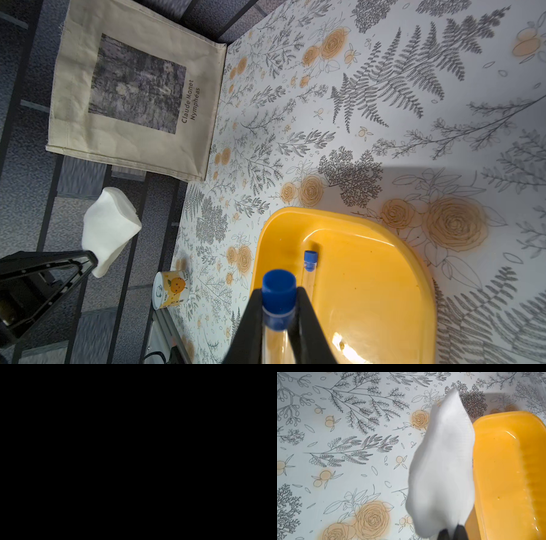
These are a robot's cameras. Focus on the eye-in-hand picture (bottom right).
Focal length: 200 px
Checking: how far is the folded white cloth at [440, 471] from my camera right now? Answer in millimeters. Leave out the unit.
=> 98
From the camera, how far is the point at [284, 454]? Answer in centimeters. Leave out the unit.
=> 26.8
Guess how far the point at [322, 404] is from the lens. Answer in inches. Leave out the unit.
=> 11.0
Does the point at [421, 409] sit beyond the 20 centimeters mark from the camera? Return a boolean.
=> true
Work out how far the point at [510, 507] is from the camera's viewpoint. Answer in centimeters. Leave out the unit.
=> 33.5
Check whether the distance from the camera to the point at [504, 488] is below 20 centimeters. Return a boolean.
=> false
